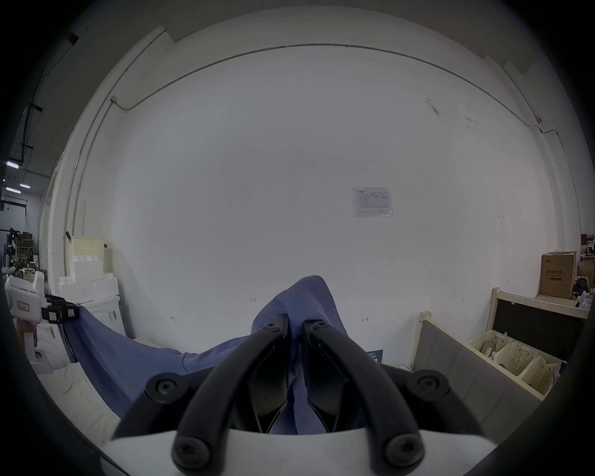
Say the depth of pixel x=349, y=140.
Options: 910 mm | 1464 mm
910 mm

Say the depth of pixel x=273, y=191.
Options: 1979 mm | 9002 mm | 928 mm | 4221 mm
928 mm

Say the depth of pixel x=216, y=186.
Options: 523 mm | 961 mm
961 mm

Say the depth of pixel x=223, y=148.
Options: 972 mm | 544 mm | 1736 mm | 305 mm
972 mm

Say the depth of pixel x=367, y=262.
Options: 867 mm | 578 mm
867 mm

Say the depth of pixel x=372, y=127.
Options: 1886 mm | 206 mm | 431 mm | 902 mm
902 mm

Say the depth of pixel x=214, y=160.
Options: 273 mm | 972 mm | 515 mm
972 mm

